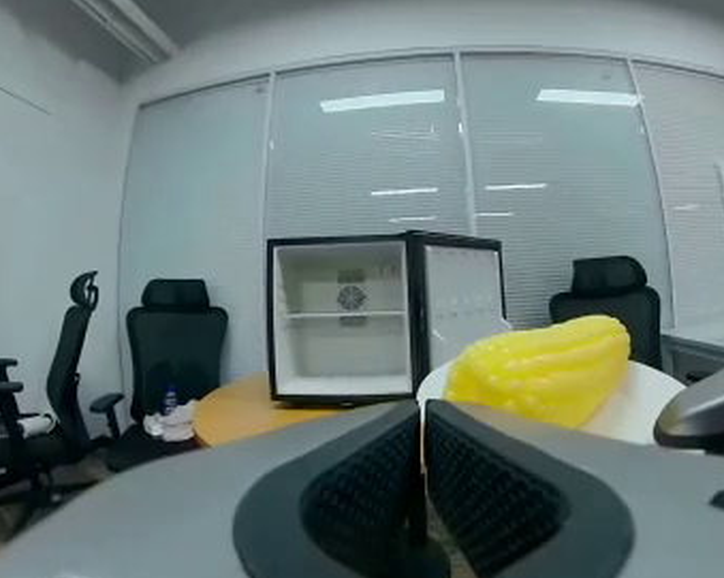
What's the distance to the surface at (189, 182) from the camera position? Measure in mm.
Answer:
1744 mm.
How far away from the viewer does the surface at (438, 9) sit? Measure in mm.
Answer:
1466 mm.
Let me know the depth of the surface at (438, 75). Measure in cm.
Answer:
146.7 cm.
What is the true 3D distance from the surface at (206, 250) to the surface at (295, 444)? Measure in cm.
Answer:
183.6 cm.
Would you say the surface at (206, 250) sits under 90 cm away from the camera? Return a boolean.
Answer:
False
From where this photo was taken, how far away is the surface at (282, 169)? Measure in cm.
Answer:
162.5 cm.
